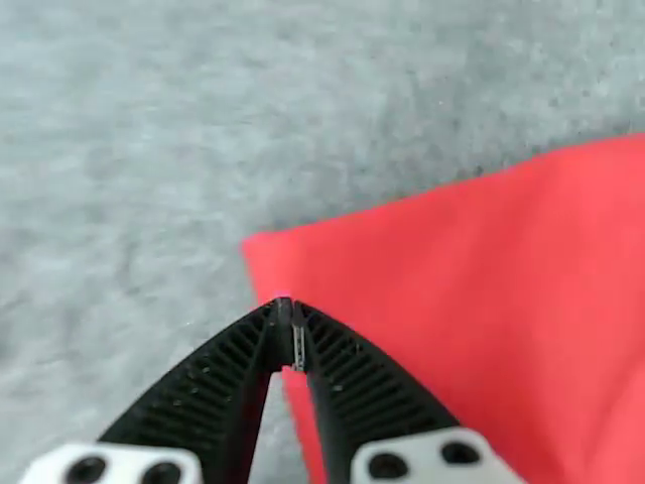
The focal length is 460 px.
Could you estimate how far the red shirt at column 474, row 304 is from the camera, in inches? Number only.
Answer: 6.6
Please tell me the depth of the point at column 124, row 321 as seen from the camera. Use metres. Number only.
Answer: 0.157
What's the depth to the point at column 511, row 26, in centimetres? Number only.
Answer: 17.7
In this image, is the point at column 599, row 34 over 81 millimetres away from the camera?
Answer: Yes.
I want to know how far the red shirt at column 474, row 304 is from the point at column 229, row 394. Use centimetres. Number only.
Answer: 10.7
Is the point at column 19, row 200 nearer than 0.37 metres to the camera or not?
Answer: Yes.
